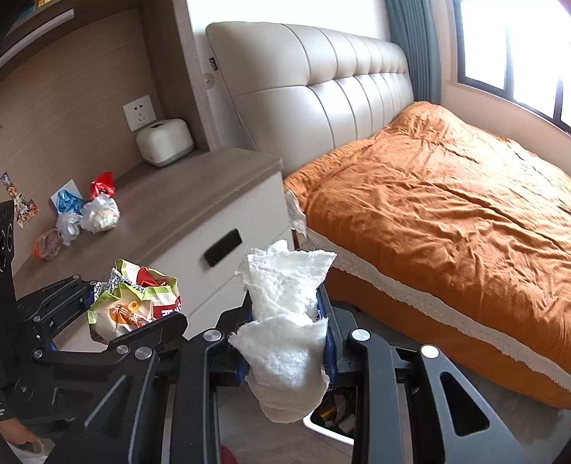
Prompt: Work out how far the white tissue box at 165,140 is from the camera's viewpoint.
Response: Approximately 17.4 in

Prompt: Which of the two, the orange cover at 456,215 or the wooden nightstand at 175,200, is further from the camera?
Response: The orange cover

Prompt: From the viewpoint of this shot, is the white crumpled bag at 99,215 under 20 in away?
Response: Yep

Prompt: Please report the distance between the lens and the spot at 302,137.
Response: Approximately 27.9 in

